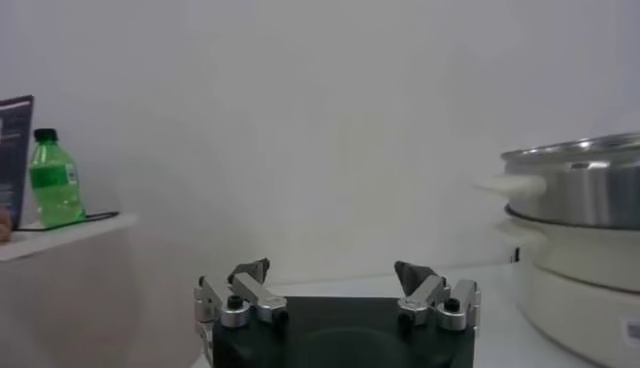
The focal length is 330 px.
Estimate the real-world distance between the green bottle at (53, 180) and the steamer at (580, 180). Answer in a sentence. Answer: The steamer at (580, 180) lies at a distance from the green bottle at (53, 180) of about 73.2 cm.
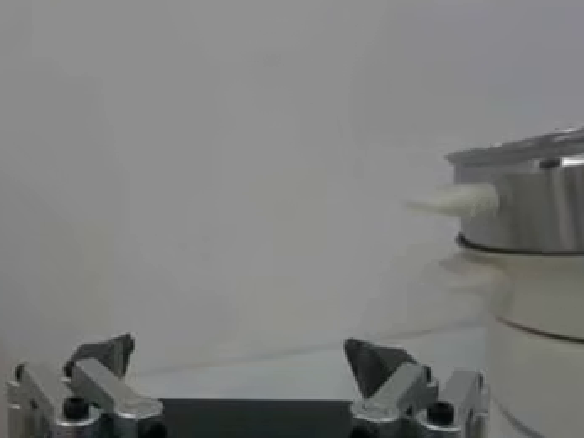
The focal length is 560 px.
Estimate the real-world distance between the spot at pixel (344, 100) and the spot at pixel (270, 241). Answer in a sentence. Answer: The spot at pixel (270, 241) lies at a distance from the spot at pixel (344, 100) of about 19.6 cm.
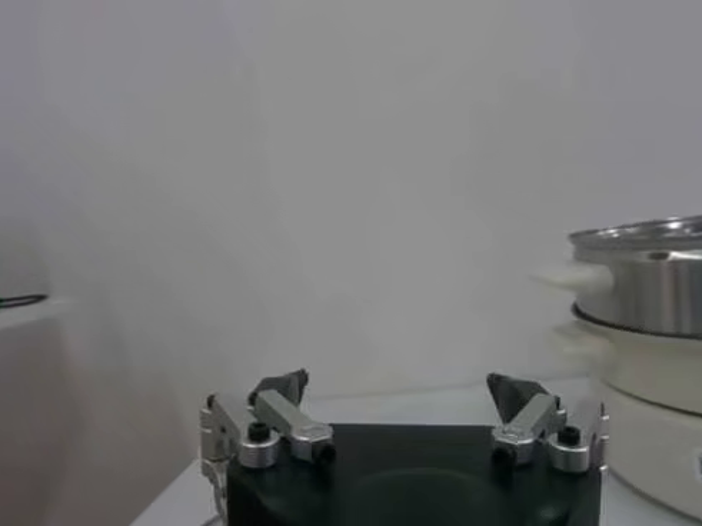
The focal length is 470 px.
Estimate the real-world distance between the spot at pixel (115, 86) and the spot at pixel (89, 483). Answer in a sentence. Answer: The spot at pixel (89, 483) lies at a distance from the spot at pixel (115, 86) of about 65.1 cm.
